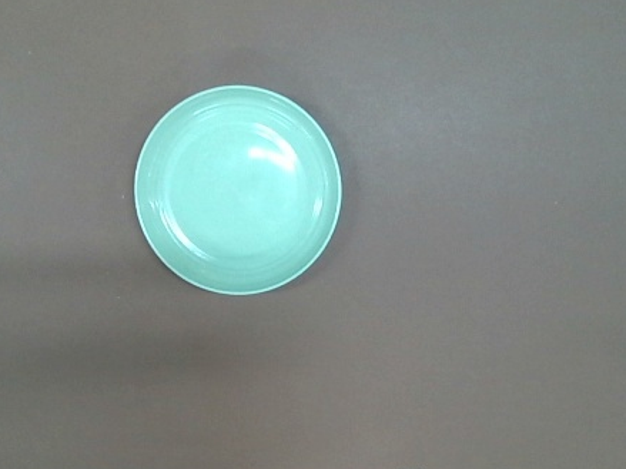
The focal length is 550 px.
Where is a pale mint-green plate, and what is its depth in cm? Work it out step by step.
Location: (237, 178)
Edge pixels: (238, 86), (238, 294)
Size in the image = 294 - 86 = 208 px
Physical size ≈ 19.8 cm
Distance = focal length * physical size / size in the image = 550 * 19.8 / 208 = 52.4 cm
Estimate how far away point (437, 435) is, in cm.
59.1
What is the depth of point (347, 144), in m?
0.538
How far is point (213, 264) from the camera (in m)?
0.557
